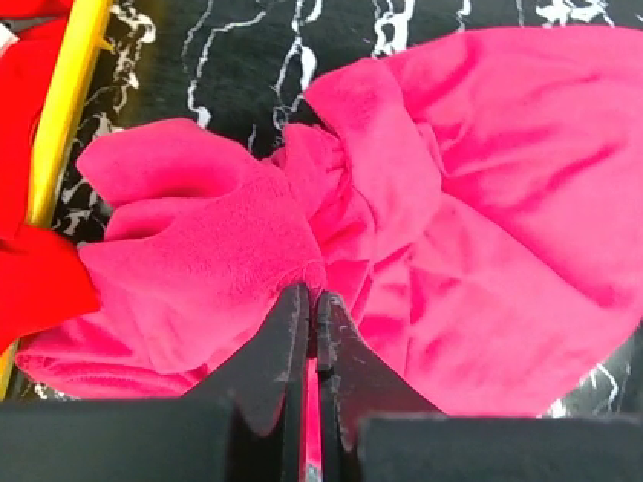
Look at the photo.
Which one is more in the foreground, pixel <34, 289> or pixel <507, 54>?
Answer: pixel <34, 289>
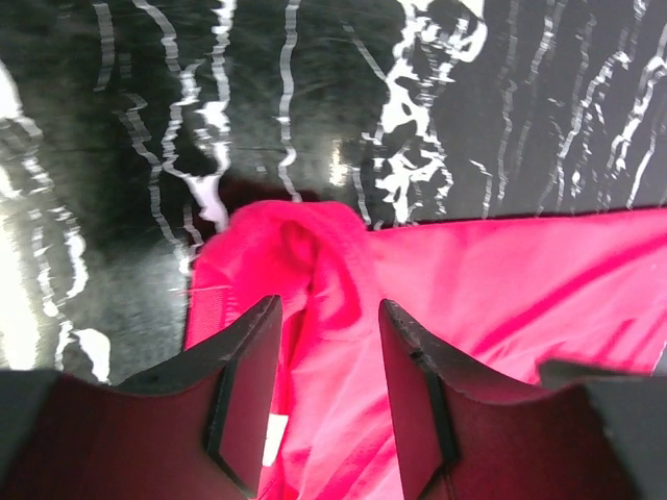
Which one is more in the foreground, pixel <550, 172> or pixel <612, 194>?
Answer: pixel <550, 172>
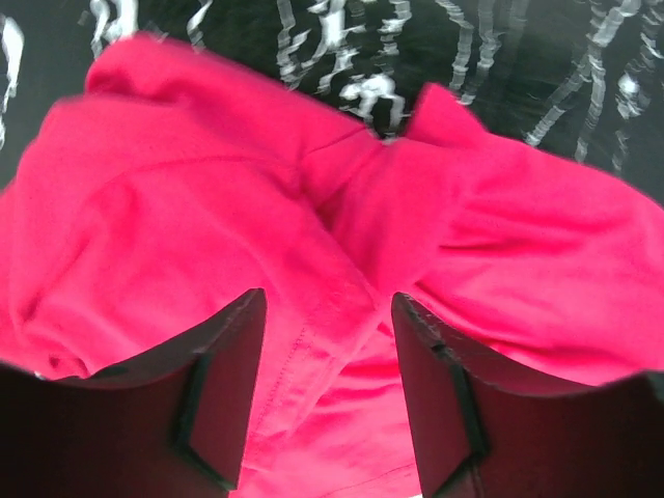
Which one is more in the foreground, pixel <519, 91> or pixel <227, 325>?
Answer: pixel <227, 325>
